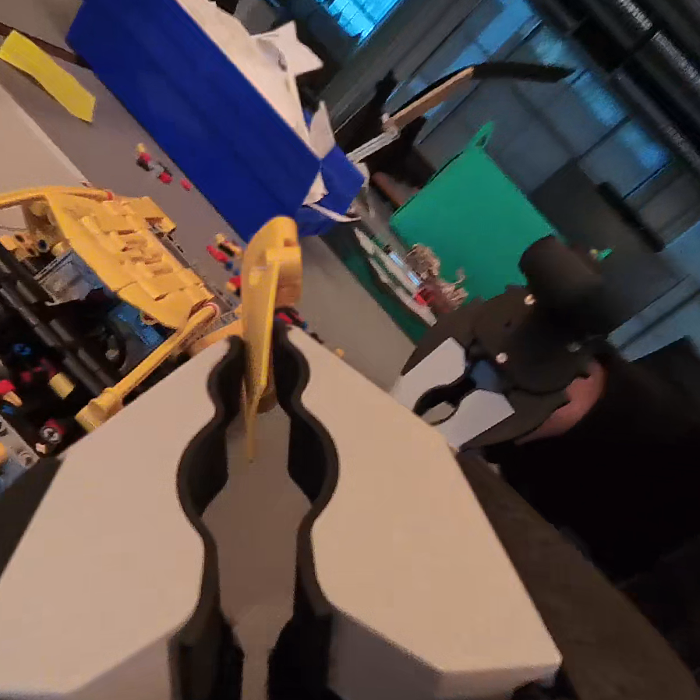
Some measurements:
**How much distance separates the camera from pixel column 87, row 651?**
0.062 m

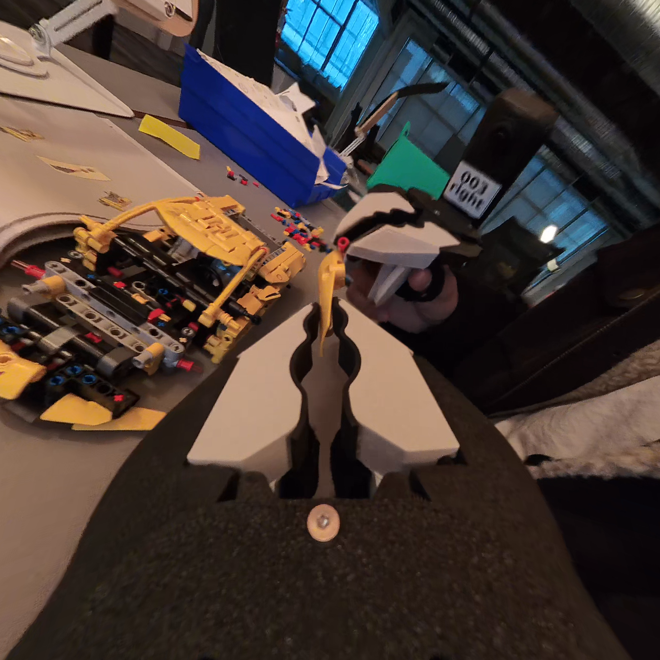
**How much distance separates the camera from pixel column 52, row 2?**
2.181 m

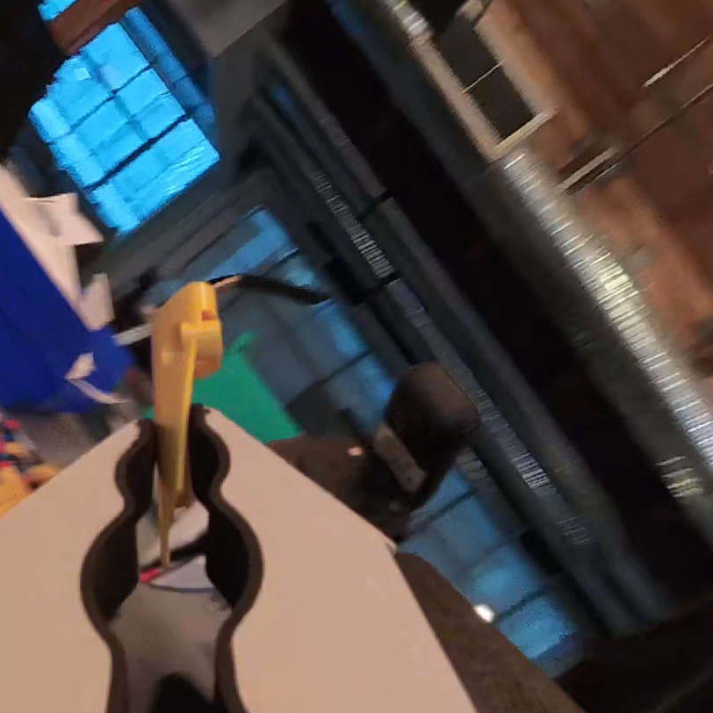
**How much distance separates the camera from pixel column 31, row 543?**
0.086 m

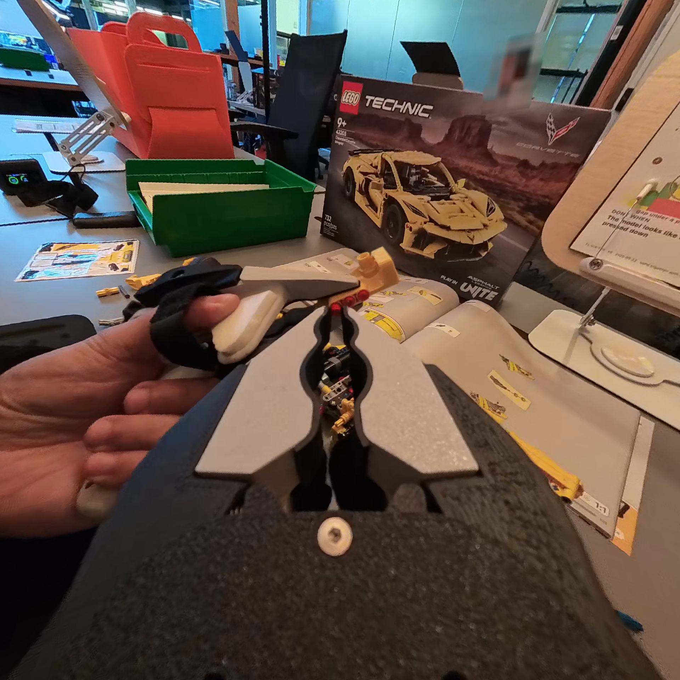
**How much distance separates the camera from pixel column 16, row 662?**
0.134 m

